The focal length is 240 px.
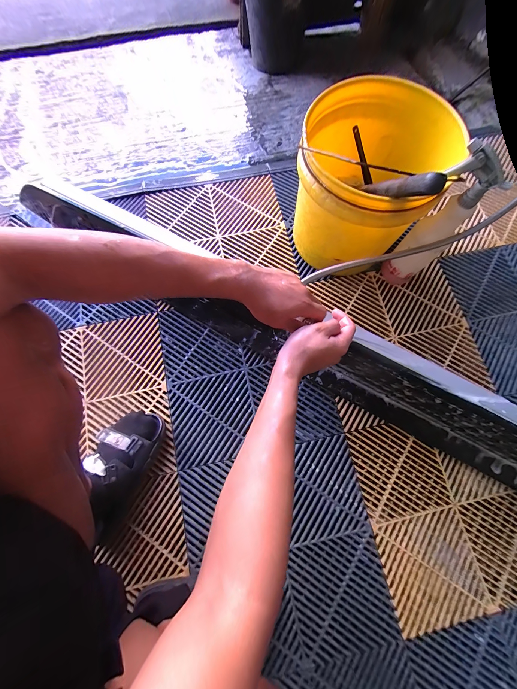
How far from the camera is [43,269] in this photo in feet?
0.77

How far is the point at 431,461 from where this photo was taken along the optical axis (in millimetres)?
567

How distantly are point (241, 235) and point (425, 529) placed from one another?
2.793 ft

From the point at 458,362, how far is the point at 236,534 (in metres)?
0.67

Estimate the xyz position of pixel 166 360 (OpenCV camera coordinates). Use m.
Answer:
(-0.233, 0.039, 0.621)

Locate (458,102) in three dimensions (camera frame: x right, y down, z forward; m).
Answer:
(0.744, -0.901, 0.911)

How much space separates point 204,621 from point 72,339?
0.66 meters

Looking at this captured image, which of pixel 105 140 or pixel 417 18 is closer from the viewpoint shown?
pixel 105 140

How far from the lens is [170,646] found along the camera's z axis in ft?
0.58

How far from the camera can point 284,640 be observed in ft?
1.58

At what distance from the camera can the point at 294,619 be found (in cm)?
49.2

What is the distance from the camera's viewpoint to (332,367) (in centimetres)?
56.8

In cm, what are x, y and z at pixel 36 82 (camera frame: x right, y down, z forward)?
(-91.5, -108.2, 101.0)

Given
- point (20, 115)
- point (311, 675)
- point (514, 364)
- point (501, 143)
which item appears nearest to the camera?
point (311, 675)

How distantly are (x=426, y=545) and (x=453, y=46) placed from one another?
70.19 inches

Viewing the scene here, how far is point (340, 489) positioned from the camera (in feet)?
1.81

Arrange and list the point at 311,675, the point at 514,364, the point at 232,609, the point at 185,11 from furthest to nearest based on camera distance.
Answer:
the point at 185,11 > the point at 514,364 > the point at 311,675 > the point at 232,609

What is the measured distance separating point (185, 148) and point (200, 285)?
0.82 m

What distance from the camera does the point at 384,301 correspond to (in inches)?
26.02

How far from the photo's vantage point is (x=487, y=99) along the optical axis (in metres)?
0.86

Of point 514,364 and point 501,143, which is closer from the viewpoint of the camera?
point 514,364

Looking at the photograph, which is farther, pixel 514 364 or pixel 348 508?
pixel 514 364

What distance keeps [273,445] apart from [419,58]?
1.59m
